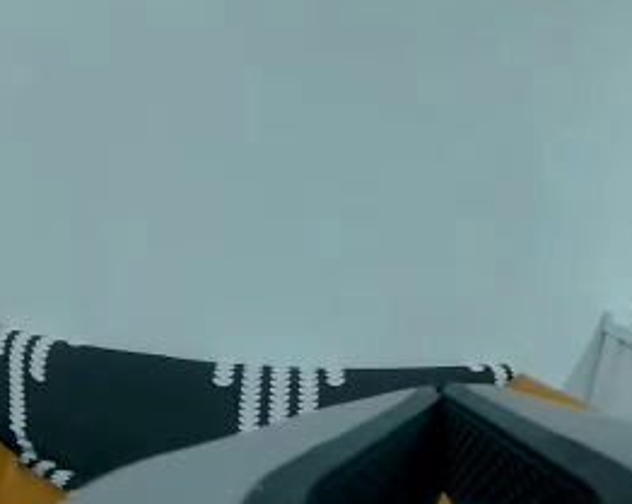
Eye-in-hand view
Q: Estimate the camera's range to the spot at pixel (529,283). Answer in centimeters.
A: around 94.1 centimeters
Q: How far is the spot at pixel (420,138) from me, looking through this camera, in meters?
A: around 0.853 meters
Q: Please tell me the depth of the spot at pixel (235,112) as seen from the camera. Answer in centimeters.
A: around 82.3 centimeters
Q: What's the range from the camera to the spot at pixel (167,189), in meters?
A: around 0.848 meters
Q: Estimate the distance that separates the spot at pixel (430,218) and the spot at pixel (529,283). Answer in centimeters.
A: around 38.0 centimeters
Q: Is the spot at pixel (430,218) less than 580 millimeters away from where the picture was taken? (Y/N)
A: N
